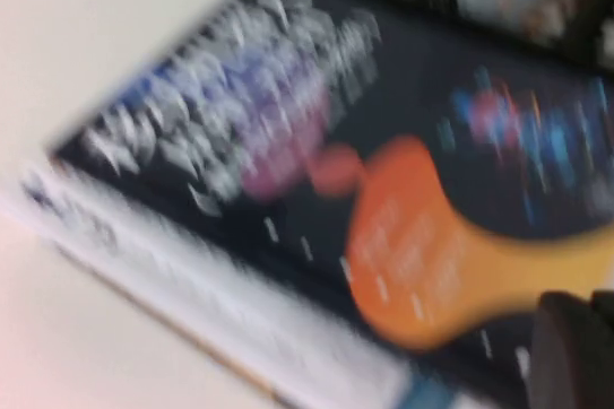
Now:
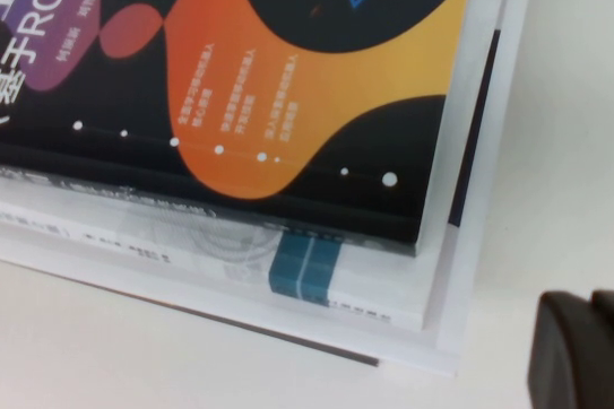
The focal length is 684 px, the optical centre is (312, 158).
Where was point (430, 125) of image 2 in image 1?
hidden
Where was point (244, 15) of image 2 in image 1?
[433, 191]
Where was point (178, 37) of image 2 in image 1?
[372, 190]
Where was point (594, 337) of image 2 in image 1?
on the gripper
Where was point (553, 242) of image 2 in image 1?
out of view
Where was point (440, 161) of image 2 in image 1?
hidden
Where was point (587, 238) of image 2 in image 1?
out of view
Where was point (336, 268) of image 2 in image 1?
out of view
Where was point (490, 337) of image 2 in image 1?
out of view
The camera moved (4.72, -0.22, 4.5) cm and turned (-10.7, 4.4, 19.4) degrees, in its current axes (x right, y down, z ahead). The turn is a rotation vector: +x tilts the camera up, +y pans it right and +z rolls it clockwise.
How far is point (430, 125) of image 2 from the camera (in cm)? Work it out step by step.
In image 1: hidden, so can't triangulate
Depth by eye ≈ 22.5 cm
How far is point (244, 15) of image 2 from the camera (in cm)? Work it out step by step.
In image 1: (433, 191)
Lens distortion: small
Corrected for the turn = (433, 191) rotated by (10.7, -4.4, -19.4) degrees = (364, 32)
Disparity in x = 364 - 244 = 120 px
Pixels from centre = 364 - 312 = 52 px
Depth = (focal length * move right - pixels from centre * move ahead) / disparity = (684 * 4.72 - 52 * 4.5) / 120 = (3228.48 - 234) / 120 = 2994.48 / 120 = 25.0 cm
